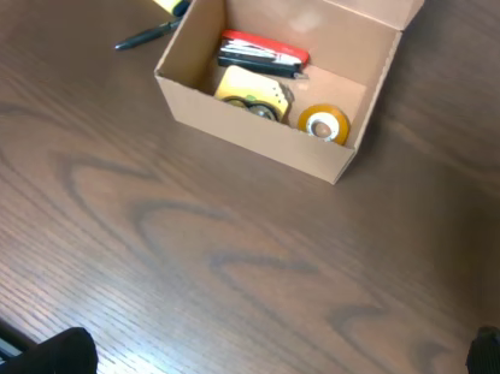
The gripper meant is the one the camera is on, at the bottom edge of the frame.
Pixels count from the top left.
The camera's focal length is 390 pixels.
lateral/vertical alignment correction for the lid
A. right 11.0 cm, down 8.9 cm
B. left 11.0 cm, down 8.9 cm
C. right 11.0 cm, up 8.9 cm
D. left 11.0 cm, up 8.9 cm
C
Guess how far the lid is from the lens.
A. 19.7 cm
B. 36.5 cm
B
